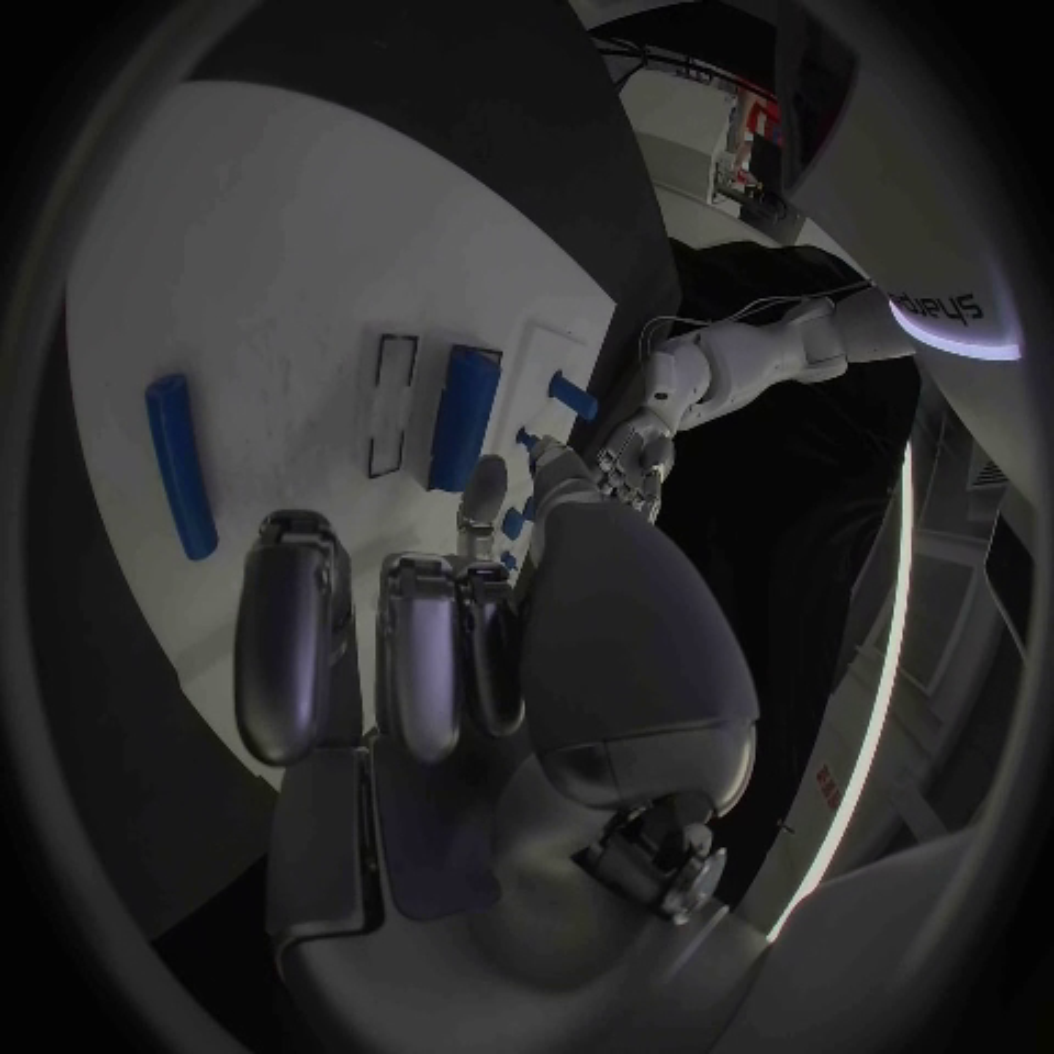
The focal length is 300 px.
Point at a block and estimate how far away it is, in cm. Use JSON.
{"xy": [464, 413], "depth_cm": 14.1}
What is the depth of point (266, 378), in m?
0.08
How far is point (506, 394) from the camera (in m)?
0.20
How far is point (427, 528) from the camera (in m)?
0.20
